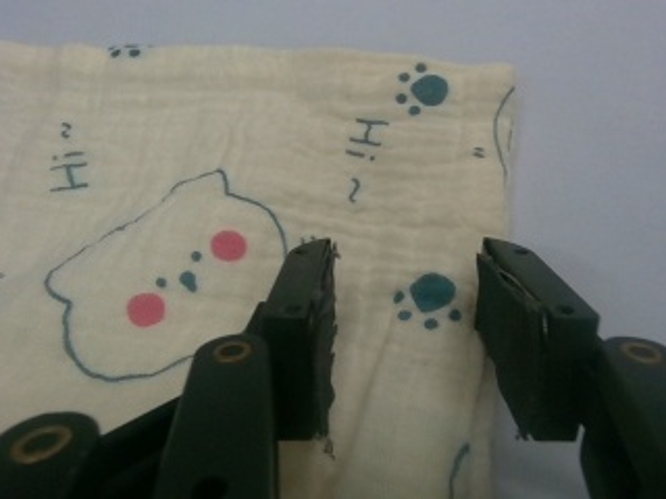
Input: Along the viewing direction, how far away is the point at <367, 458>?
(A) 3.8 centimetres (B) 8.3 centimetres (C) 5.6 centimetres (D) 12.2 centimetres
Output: (B)
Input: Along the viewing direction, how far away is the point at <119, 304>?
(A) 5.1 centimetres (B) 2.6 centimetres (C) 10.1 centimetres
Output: (C)
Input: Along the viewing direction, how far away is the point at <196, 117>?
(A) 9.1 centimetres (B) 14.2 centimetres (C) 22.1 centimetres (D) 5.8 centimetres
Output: (B)
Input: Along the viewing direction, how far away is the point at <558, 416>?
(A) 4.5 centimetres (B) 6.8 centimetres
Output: (B)
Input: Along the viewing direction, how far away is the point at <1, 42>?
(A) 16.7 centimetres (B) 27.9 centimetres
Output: (A)
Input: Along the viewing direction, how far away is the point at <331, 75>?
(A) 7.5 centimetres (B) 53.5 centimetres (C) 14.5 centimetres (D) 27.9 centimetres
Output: (C)
